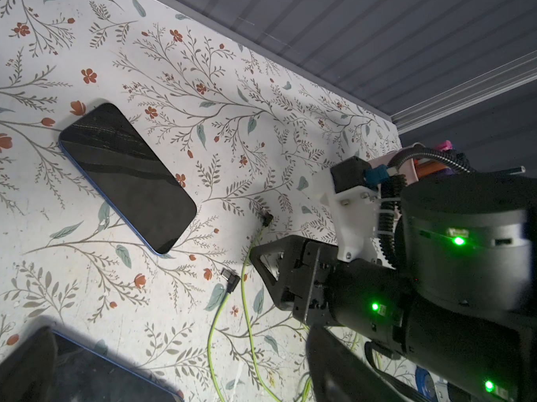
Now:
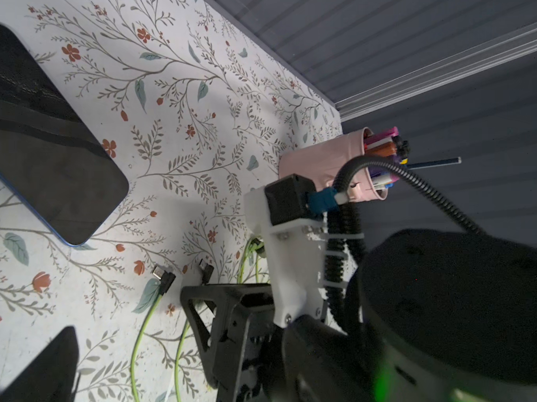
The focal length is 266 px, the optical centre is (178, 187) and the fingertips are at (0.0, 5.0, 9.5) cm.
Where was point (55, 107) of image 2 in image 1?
[144, 153]
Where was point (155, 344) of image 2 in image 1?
[224, 338]
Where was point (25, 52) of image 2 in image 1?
[124, 118]
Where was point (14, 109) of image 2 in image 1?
[119, 158]
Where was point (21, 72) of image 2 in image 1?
[123, 132]
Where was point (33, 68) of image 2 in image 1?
[129, 128]
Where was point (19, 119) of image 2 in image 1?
[122, 164]
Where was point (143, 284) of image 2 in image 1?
[211, 288]
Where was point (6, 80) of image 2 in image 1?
[114, 139]
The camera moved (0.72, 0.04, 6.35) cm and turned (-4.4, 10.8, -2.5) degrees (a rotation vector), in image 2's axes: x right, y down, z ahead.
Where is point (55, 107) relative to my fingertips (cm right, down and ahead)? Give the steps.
In image 1: (144, 153)
Lens distortion: small
Corrected for the turn = (144, 153) rotated by (4.4, -10.8, 2.5) degrees = (92, 127)
Parallax in x = 92 − 55 = 37 px
Pixels from centre = 92 − 178 = -86 px
Depth = (focal length × move right − pixels from centre × move ahead) ÷ parallax = (266 × 0.72 − (-86) × 6.35) ÷ 37 = (191.52 − (-546.1)) ÷ 37 = 737.62 ÷ 37 = 19.9 cm
Right of the camera ≈ -9.2 cm
Down from the camera ≈ -5.7 cm
Offset = (right, down, depth) − fingertips = (-9.2, -5.7, 19.9) − (0.0, 5.0, 9.5) = (-9.2, -10.7, 10.4) cm
Between the fingers? no
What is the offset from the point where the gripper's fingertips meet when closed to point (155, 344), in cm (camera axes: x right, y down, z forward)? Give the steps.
In image 1: (224, 338)
Lens distortion: small
Corrected for the turn = (224, 338) rotated by (4.4, -10.8, 2.5) degrees = (167, 311)
Parallax in y = 311 − 344 = -33 px
Pixels from centre = 311 − 187 = 124 px
Depth = (focal length × move down − pixels from centre × move ahead) ÷ parallax = (266 × 0.04 − 124 × 6.35) ÷ (-33) = (10.64 − 787.4) ÷ (-33) = -776.76 ÷ (-33) = 23.5 cm
Right of the camera ≈ -2.0 cm
Down from the camera ≈ 13.0 cm
Offset = (right, down, depth) − fingertips = (-2.0, 13.0, 23.5) − (0.0, 5.0, 9.5) = (-2.0, 8.0, 14.0) cm
Between the fingers? no
